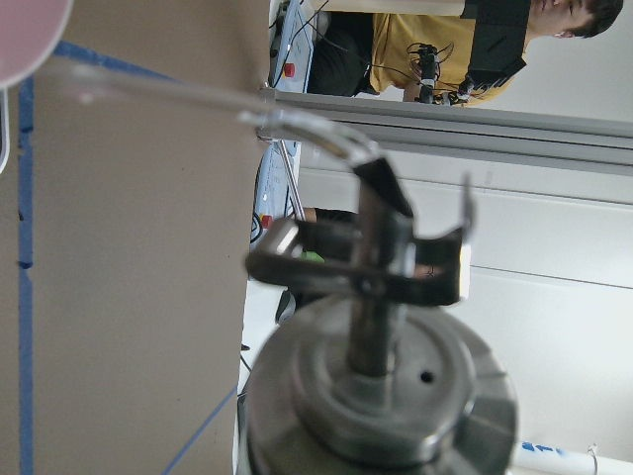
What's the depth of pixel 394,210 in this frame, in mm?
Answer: Approx. 143 mm
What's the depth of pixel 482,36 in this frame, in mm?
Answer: Approx. 1135 mm
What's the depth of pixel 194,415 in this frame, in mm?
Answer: Approx. 550 mm
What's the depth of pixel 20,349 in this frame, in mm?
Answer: Approx. 272 mm
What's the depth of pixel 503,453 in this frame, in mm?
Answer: Approx. 155 mm
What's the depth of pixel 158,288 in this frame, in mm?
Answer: Approx. 425 mm
